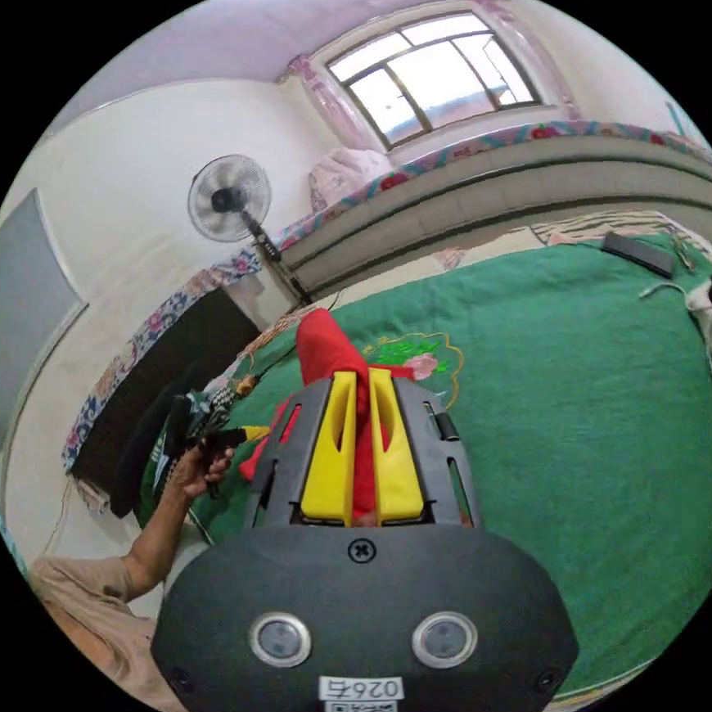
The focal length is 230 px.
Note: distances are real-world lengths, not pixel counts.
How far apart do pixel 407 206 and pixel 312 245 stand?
698 mm

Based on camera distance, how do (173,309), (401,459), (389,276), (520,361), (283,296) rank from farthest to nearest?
(283,296) → (173,309) → (389,276) → (520,361) → (401,459)

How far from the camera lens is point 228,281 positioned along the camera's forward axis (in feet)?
4.510

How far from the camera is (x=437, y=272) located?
65.2 cm

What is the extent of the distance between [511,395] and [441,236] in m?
1.224

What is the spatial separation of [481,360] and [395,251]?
4.018 ft

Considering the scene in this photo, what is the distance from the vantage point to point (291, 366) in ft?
2.441

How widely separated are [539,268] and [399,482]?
1.809 feet

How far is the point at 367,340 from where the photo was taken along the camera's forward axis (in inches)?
23.05

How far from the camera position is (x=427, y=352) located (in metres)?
0.419

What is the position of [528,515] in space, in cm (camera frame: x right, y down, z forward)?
(16.9, 15.4, 15.0)

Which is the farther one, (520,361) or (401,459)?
(520,361)

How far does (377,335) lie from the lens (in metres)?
0.572

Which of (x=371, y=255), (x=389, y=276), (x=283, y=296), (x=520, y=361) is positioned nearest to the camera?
(x=520, y=361)

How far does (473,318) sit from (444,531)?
438 millimetres

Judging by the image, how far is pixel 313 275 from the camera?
1.682 meters

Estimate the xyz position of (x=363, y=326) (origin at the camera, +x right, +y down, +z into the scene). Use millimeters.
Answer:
(21, -80, 627)

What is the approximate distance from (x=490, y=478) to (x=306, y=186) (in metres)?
2.960

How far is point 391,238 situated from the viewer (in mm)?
1314

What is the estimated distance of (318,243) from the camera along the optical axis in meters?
1.479

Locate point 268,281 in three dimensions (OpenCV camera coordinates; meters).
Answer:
(-0.713, -0.615, 1.762)

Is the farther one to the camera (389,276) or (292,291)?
(292,291)

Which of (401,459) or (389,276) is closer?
(401,459)
